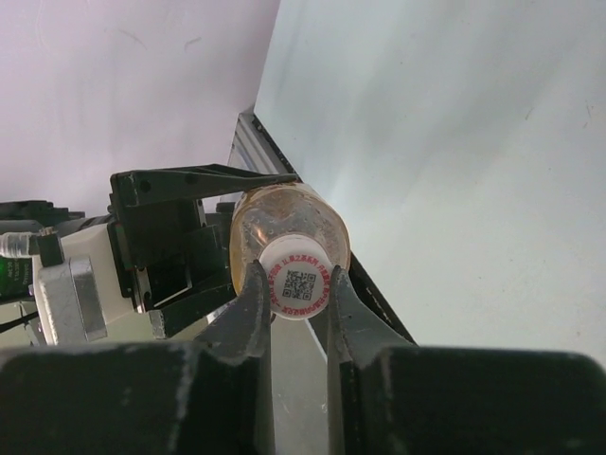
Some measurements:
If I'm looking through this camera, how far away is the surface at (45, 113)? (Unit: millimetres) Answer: 616 mm.
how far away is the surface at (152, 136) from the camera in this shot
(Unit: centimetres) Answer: 72.0 cm.
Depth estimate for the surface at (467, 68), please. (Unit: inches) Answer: 12.6 in.
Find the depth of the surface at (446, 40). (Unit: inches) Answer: 13.2 in.
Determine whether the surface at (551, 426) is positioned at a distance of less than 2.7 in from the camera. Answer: Yes.
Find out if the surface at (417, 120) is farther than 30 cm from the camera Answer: Yes.
